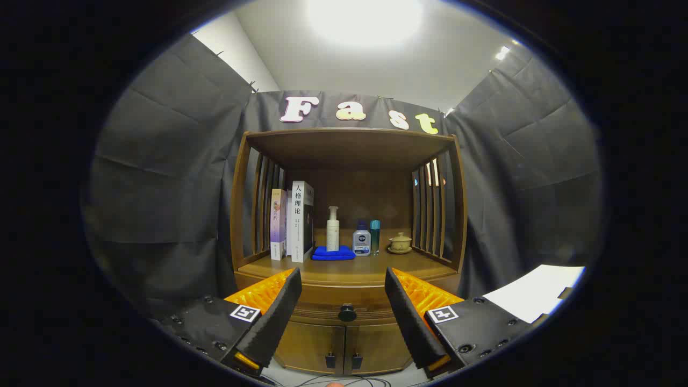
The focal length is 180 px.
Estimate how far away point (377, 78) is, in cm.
170.6
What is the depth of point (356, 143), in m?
0.464
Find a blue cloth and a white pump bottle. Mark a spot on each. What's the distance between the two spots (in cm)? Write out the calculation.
Blue cloth: pixel (342, 254), depth: about 51.9 cm
White pump bottle: pixel (333, 223), depth: about 58.4 cm
Gap across the image: about 10.6 cm
Depth gap = 58.4 - 51.9 = 6.5 cm
Total distance = sqrt(gap across the image^2 + depth gap^2) = sqrt(10.6^2 + 6.5^2) = 12.4 cm
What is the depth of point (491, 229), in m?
0.820
